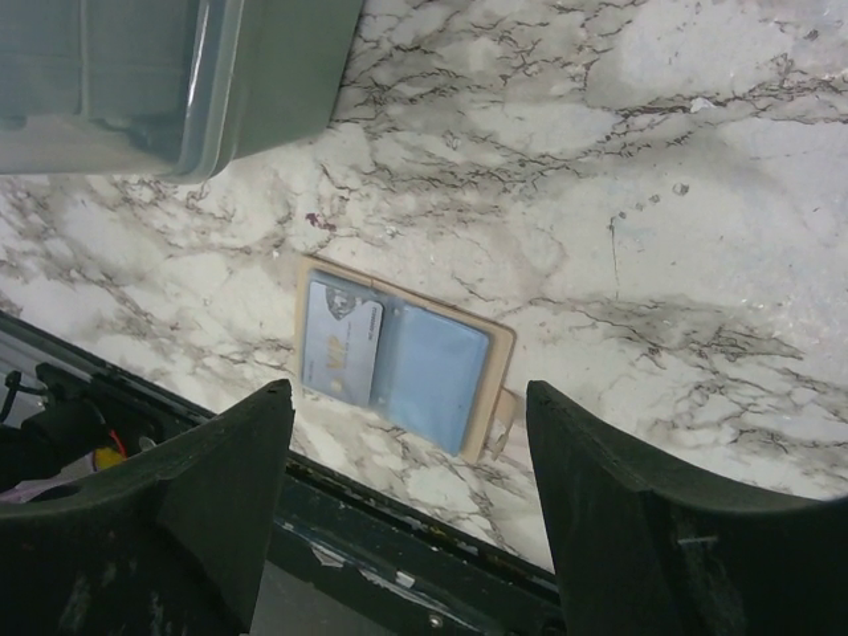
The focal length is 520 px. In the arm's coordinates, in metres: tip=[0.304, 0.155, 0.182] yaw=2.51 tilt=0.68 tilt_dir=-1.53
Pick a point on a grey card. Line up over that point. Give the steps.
Grey card: pixel (342, 321)
Going straight down, the gripper lands at: (554, 262)
Error right in the image ≈ -0.137 m
Error up in the image ≈ -0.050 m
Image right, in the arm's axes = (cos(yaw), sin(yaw)) = (cos(2.51), sin(2.51)) = (-0.807, 0.590)
Image up, in the arm's axes = (-sin(yaw), cos(yaw)) = (-0.590, -0.807)
Move = error right × image right + error up × image up = -0.137 × (-0.807, 0.590) + (-0.050) × (-0.590, -0.807) = (0.140, -0.040) m
Goal = tip + move = (0.304, 0.155) + (0.140, -0.040) = (0.444, 0.115) m
Distance to move = √(0.140² + (-0.040)²) = 0.146 m
Lined up already (within 0.02 m)? 0.146 ≥ 0.02, so no
